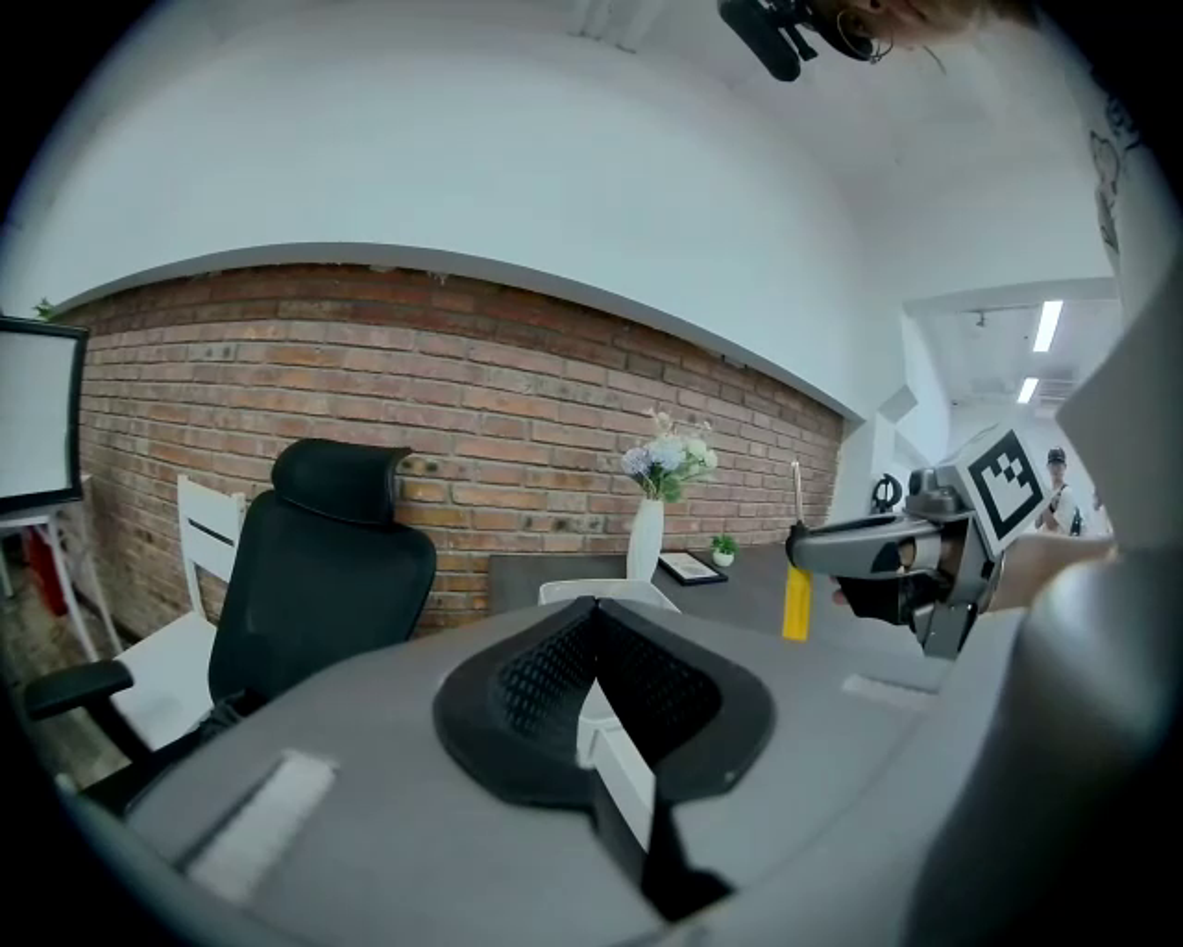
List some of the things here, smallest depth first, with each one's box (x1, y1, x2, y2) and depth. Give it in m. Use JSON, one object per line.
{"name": "flower bouquet", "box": [621, 409, 717, 581], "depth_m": 0.530}
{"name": "white vase", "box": [627, 499, 664, 581], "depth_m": 0.612}
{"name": "small green potted plant", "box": [712, 535, 738, 568], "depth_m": 0.795}

